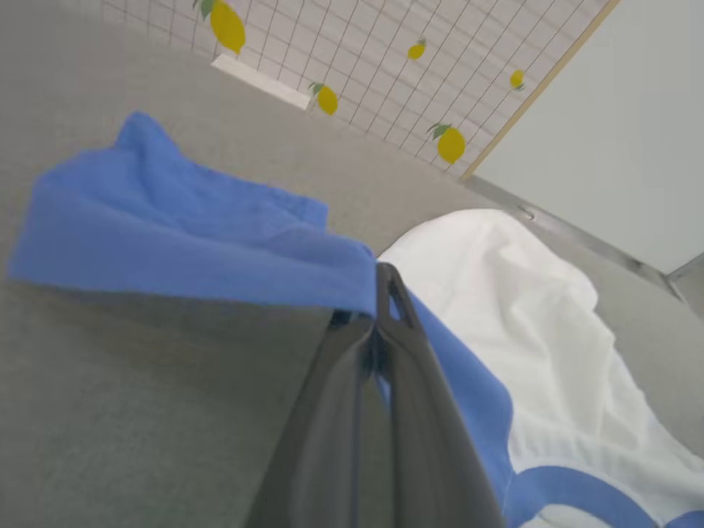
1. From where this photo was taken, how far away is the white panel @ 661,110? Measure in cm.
94.2
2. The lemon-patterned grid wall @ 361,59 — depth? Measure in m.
0.774
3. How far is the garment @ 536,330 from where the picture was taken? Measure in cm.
29.4
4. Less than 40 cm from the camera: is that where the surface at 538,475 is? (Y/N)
Y
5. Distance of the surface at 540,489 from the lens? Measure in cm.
21.2
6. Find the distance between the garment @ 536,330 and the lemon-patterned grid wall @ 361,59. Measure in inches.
28.1
